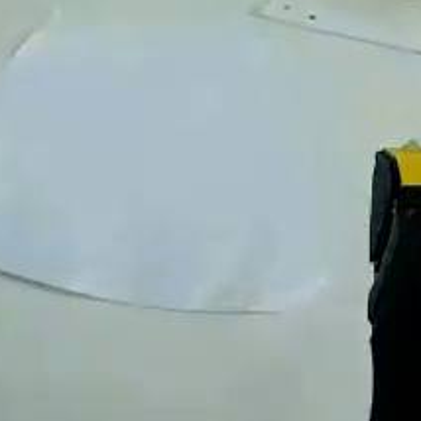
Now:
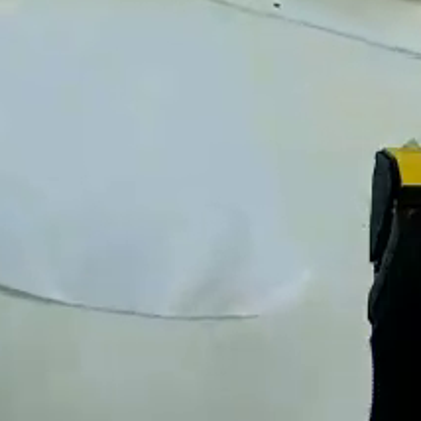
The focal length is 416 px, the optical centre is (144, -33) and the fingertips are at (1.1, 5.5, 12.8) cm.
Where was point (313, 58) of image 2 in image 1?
[346, 68]
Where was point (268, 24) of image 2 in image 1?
[304, 36]
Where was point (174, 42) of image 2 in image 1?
[212, 60]
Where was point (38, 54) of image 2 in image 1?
[87, 79]
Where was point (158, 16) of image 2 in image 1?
[199, 35]
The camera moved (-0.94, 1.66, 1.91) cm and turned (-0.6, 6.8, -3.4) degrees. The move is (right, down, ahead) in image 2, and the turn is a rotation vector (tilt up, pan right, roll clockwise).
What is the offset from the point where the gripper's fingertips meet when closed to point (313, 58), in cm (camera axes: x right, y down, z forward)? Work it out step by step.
Same point in image 1: (346, 68)
Lens distortion: too large to triangulate
Depth ≈ 30.1 cm
Right of the camera ≈ 13.2 cm
Down from the camera ≈ 7.1 cm
Offset = (right, down, depth) - fingertips = (13.2, 7.1, 30.1) - (1.1, 5.5, 12.8) = (12.1, 1.6, 17.3) cm
Is that point where the fingertips would close? no
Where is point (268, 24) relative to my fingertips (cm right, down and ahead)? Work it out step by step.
Same point in image 1: (304, 36)
Lens distortion: too large to triangulate
Depth ≈ 36.3 cm
Right of the camera ≈ 11.2 cm
Down from the camera ≈ 5.1 cm
Offset = (right, down, depth) - fingertips = (11.2, 5.1, 36.3) - (1.1, 5.5, 12.8) = (10.1, -0.4, 23.5) cm
Is that point where the fingertips would close? no
